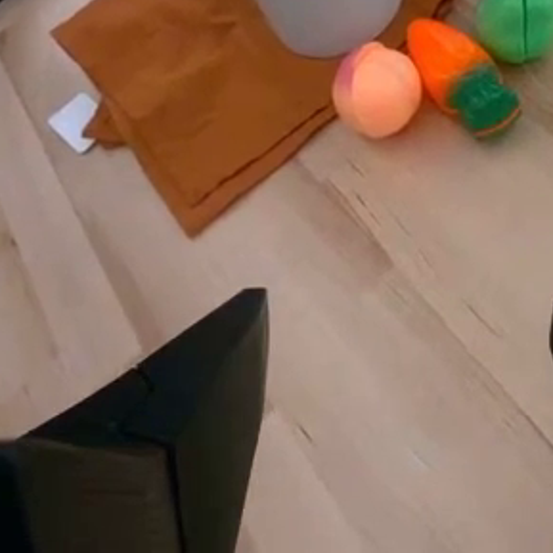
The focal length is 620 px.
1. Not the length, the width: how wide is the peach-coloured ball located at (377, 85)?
Around 5.0 centimeters, I'd say.
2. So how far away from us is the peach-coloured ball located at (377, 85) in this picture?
I'd estimate 33.6 centimeters.
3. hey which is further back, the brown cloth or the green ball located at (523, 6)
That would be the brown cloth.
